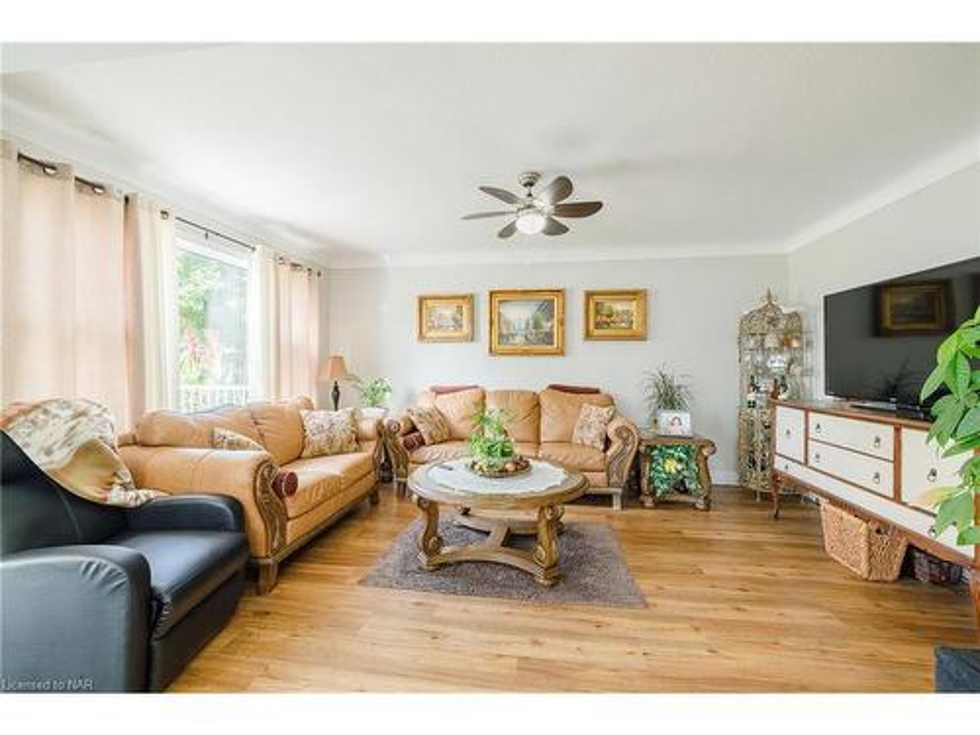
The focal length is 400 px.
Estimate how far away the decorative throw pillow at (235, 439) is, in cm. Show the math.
Edge pixels: (212, 442), (264, 448)
Actual size ≈ 31.6 cm
Size in pixels = √((264 − 212)² + (448 − 442)²) = 52 px
Depth = focal length × actual size / size in pixels = 400 × 31.6 / 52 = 243.1 cm
